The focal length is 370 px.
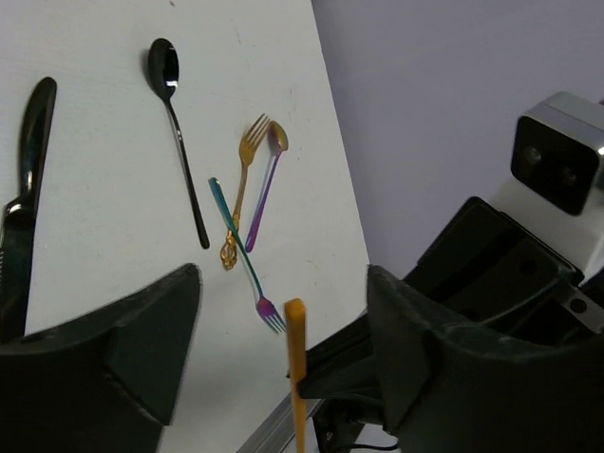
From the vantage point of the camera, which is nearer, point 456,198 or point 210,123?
point 210,123

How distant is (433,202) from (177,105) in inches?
21.28

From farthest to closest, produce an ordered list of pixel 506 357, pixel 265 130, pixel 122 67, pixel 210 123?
pixel 265 130, pixel 210 123, pixel 122 67, pixel 506 357

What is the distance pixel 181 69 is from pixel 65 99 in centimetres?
14.2

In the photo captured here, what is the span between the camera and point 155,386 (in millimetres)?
100

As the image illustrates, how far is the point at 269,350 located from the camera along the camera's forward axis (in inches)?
17.97

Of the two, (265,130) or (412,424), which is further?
(265,130)

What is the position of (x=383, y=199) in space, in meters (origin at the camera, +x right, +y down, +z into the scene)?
(0.172, -0.056, 0.793)

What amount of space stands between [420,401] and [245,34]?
1.748 feet

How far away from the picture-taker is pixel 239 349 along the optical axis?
1.352ft

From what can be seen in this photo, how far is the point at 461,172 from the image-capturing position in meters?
0.71

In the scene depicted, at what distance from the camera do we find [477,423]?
6.0 cm

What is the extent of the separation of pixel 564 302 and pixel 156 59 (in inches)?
14.41

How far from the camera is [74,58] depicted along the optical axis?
298mm

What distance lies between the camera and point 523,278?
0.16 metres

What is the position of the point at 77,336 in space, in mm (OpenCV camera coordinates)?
(-46, 23, 75)

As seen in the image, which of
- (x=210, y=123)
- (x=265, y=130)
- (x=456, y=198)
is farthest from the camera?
(x=456, y=198)

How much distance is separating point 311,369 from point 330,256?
0.47m

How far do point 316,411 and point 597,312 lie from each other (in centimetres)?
44.4

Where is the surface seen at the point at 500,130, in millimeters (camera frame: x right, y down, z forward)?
(354, -171, 669)

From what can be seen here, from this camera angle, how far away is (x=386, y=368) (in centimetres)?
10.9

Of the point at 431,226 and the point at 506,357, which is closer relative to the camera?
the point at 506,357

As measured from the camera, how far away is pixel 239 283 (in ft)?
1.40
